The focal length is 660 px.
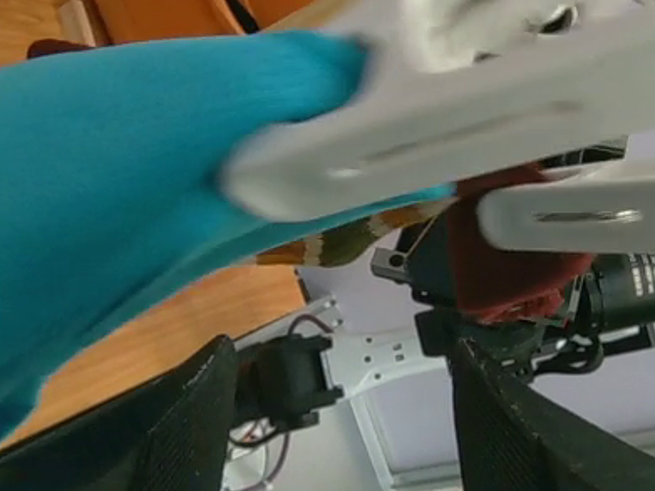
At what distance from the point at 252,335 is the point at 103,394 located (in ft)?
0.740

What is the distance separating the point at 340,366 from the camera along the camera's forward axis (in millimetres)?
596

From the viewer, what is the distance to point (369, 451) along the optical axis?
2.971 ft

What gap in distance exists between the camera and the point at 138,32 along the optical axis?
2.162 feet

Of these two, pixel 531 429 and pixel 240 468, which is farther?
pixel 240 468

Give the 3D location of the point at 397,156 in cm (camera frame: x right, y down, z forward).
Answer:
(1.1, -1.4, 10.3)

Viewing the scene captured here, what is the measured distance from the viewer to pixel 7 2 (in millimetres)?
606

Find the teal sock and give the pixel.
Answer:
(19, 218)

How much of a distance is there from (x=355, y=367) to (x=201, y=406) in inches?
19.28

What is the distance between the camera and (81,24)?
654mm

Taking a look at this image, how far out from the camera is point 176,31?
0.635 metres

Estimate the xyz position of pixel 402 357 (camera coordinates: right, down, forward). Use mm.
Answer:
(69, 103, 596)

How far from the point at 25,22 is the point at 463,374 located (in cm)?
61.7

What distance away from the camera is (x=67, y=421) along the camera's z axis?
1.737ft

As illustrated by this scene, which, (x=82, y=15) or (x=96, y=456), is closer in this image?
(x=96, y=456)

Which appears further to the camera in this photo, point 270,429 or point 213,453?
point 270,429

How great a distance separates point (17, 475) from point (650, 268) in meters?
0.305

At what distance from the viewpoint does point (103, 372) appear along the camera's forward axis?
57.4 cm
